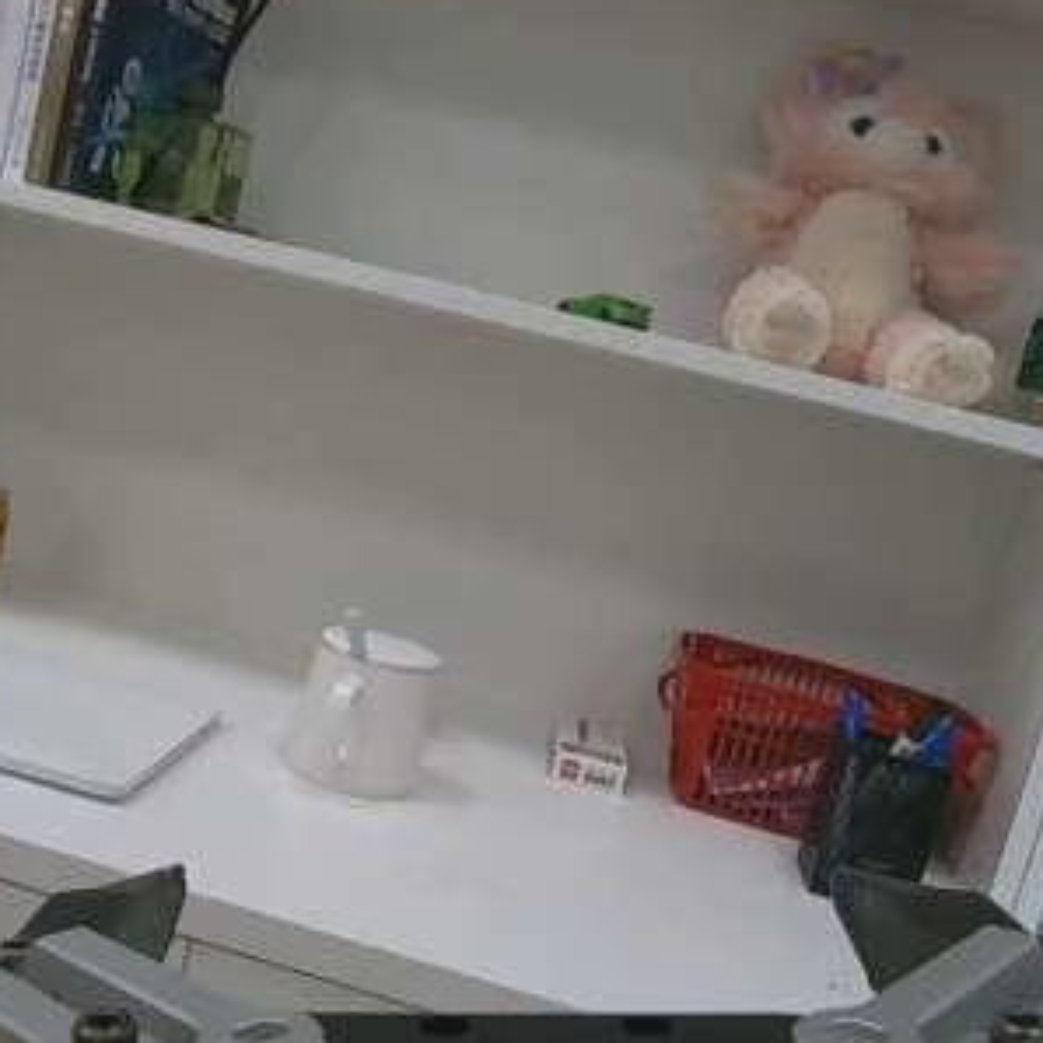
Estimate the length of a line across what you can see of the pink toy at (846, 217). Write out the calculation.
Real size: about 20.2 cm
Edges: (738, 201), (997, 241)
Size in the image = sqrt((997 - 738)^2 + (241 - 201)^2) = 262 px
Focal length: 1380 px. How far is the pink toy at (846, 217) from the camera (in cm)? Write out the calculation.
Distance from the camera = focal length * real size / size in the image = 1380 * 20.2 / 262 = 106.4 cm
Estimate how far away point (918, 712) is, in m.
1.19
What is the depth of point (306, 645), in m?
1.28
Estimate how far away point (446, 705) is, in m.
1.21
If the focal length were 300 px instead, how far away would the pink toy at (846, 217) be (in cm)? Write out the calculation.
Distance from the camera = focal length * real size / size in the image = 300 * 20.2 / 262 = 23.1 cm
